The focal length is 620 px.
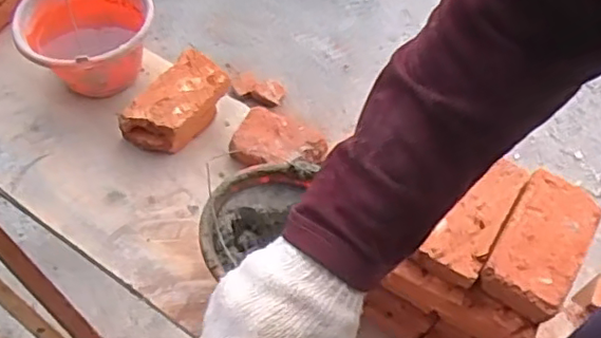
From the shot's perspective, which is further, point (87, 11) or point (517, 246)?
point (87, 11)

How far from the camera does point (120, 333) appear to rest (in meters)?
2.185

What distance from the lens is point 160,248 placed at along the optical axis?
41.61 inches

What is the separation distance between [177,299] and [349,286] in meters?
0.658

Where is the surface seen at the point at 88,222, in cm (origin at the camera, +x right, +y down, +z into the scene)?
(-37.4, 9.4, 107.0)

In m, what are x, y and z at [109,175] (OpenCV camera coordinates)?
(-0.351, 0.013, 1.113)

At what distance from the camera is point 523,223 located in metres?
0.836

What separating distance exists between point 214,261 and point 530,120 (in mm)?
580

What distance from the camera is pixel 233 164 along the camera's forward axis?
1101 millimetres

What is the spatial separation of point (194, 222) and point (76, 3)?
47.3 cm

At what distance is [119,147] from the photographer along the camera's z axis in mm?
1163

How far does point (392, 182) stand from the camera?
39.5cm

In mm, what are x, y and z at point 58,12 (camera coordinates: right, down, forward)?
(-457, -295, 1119)

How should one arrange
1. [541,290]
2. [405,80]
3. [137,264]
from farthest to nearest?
[137,264] → [541,290] → [405,80]

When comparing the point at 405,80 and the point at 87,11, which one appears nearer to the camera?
the point at 405,80

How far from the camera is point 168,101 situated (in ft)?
3.530

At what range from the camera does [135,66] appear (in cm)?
119.0

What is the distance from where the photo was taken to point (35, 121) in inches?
45.29

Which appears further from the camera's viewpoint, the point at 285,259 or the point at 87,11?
the point at 87,11

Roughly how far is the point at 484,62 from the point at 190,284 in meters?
0.774

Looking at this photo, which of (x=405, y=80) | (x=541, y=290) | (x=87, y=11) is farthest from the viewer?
(x=87, y=11)

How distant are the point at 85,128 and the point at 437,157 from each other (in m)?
0.936

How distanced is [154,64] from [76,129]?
0.660 ft
